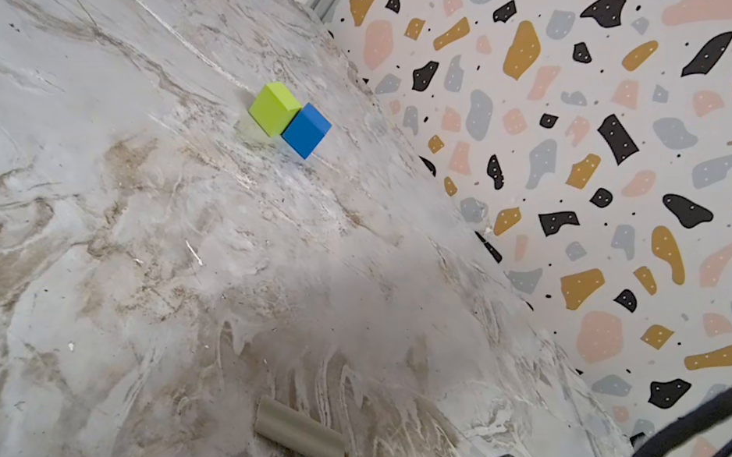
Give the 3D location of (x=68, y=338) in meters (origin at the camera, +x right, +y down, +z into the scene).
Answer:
(-0.134, 0.045, 0.212)

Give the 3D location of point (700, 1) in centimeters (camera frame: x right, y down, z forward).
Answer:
(34.3, -21.4, 70.9)

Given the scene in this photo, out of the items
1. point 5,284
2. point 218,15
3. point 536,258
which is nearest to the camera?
point 5,284

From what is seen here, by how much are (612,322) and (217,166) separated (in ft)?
1.82

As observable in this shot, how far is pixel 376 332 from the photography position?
1.328ft

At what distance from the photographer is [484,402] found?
1.509 feet

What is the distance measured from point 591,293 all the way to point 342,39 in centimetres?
50.4

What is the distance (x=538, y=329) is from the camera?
26.52 inches

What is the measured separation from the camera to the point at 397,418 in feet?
1.17

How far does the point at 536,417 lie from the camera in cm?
51.5

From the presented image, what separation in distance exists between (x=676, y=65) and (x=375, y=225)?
40.7cm

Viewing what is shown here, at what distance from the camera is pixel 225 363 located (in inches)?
10.71

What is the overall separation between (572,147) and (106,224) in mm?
627

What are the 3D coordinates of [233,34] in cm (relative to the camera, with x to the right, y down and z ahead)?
(-14.3, -18.6, 57.7)

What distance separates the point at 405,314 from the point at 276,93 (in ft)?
0.69

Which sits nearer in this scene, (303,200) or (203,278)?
(203,278)

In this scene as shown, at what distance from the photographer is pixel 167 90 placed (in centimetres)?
40.9

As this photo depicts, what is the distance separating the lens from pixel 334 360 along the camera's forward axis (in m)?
0.34

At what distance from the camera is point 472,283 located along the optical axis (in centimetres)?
61.1

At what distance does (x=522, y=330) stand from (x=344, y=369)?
339 millimetres

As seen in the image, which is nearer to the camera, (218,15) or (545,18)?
(218,15)

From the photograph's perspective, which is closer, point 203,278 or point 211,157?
point 203,278

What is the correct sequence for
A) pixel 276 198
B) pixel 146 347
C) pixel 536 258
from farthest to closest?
pixel 536 258 > pixel 276 198 > pixel 146 347
